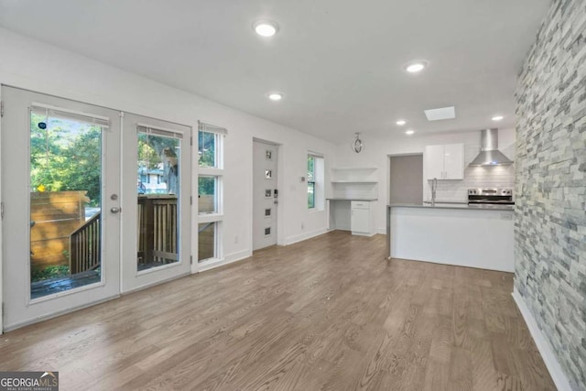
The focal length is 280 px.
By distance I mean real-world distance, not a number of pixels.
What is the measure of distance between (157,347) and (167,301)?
910 mm

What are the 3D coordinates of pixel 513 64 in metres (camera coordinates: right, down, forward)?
(2.26, -1.34, 2.91)

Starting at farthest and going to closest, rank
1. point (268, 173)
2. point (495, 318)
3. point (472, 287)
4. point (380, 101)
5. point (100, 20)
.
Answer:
point (268, 173)
point (380, 101)
point (472, 287)
point (495, 318)
point (100, 20)

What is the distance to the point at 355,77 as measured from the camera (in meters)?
3.28

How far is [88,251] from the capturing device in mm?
2893

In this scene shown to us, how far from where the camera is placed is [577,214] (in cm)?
157

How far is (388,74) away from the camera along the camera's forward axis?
3191mm

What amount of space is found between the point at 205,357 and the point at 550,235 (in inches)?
101

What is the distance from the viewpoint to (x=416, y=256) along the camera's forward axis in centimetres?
469

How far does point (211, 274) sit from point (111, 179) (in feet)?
5.74

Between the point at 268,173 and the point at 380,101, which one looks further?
the point at 268,173

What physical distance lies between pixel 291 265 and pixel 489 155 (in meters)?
4.77

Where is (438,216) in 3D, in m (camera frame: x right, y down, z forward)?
(2.30, 0.33, 4.50)

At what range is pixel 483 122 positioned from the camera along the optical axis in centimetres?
539

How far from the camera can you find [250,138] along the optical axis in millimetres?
4910

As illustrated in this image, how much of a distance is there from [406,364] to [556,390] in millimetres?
833

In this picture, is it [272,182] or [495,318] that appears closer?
[495,318]

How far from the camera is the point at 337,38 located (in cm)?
244

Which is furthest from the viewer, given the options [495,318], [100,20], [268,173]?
[268,173]

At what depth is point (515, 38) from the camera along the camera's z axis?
2.43m

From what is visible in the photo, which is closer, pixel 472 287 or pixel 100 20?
pixel 100 20

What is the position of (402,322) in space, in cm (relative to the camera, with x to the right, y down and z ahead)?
(97, 113, 253)

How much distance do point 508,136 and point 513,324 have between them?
4.89 metres
